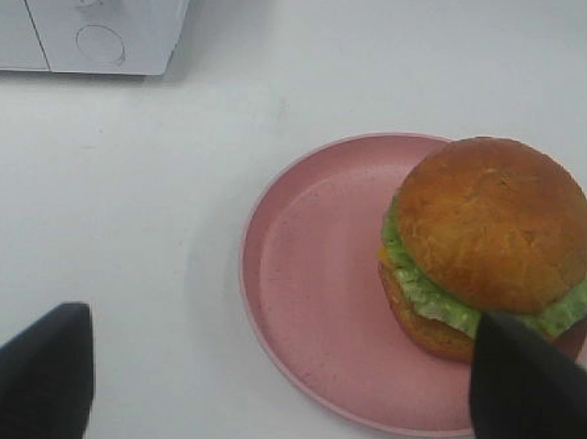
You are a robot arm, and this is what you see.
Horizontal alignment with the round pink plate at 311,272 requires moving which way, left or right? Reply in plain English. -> I'm going with right.
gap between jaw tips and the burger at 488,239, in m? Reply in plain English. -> The fingertips are 0.215 m from the burger at 488,239.
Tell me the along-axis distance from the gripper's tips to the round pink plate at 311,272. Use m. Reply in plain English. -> 0.260 m forward.
